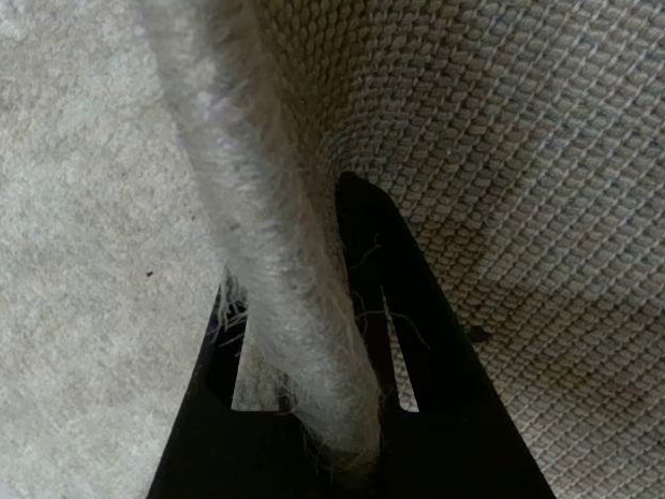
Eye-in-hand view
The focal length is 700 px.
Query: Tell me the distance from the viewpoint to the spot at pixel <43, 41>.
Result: Approximately 20.2 cm.
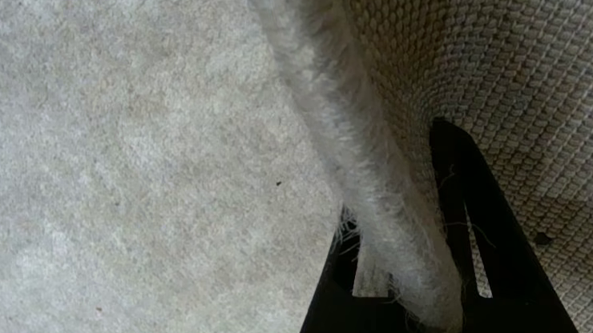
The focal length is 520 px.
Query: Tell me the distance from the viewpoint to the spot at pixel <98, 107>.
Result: Approximately 26.3 cm.
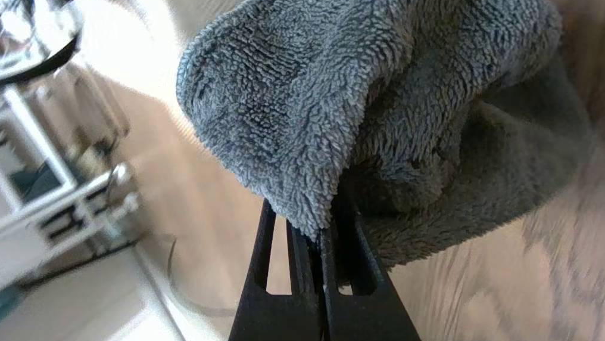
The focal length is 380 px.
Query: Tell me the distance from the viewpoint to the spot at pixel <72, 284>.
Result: Approximately 212.2 cm.
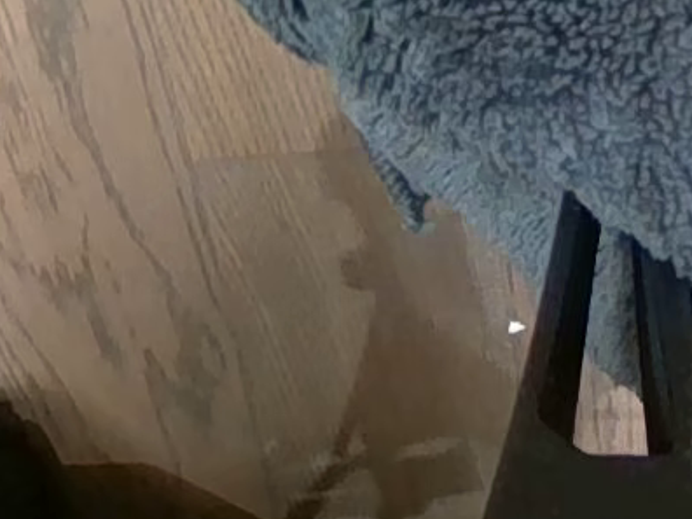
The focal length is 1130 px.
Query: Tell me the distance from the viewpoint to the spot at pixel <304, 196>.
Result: Approximately 50.8 cm.
